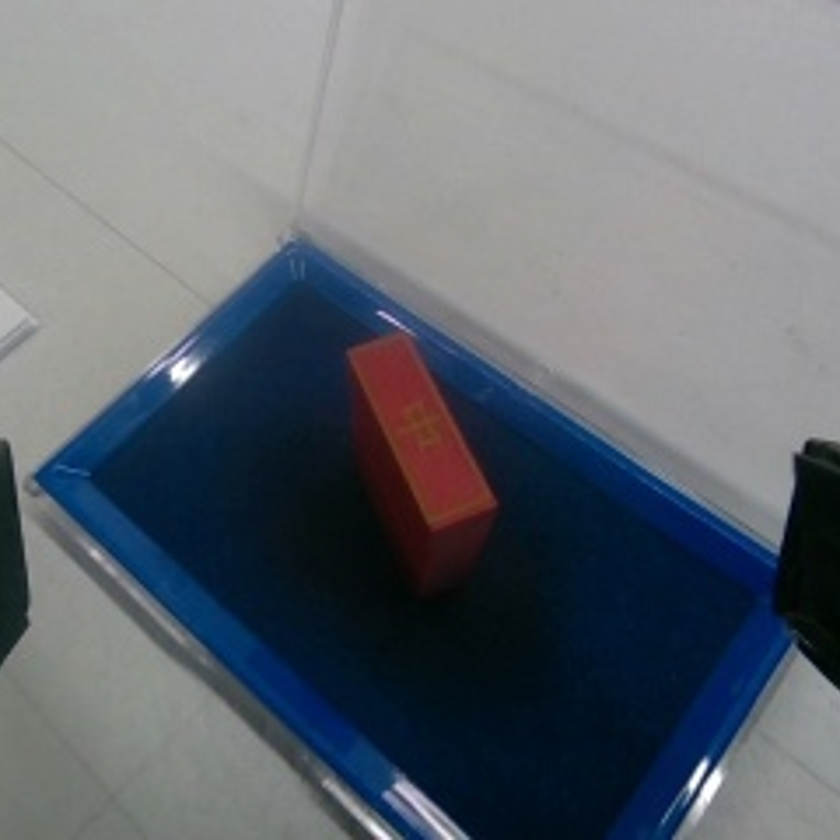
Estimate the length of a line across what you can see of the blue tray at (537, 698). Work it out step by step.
Physical span ≈ 13.0 cm
Edges: (134, 387), (708, 775)
Span in pixels = √((708 − 134)² + (775 − 387)²) = 693 px
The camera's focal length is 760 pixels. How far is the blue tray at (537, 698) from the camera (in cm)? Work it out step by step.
Distance = focal length × physical span ÷ span in pixels = 760 × 13.0 ÷ 693 = 14.3 cm
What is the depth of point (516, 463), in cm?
15.2
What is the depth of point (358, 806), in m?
0.13
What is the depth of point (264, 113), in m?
0.23
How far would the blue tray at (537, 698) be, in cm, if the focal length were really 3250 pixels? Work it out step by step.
Distance = focal length × physical span ÷ span in pixels = 3250 × 13.0 ÷ 693 = 61.0 cm
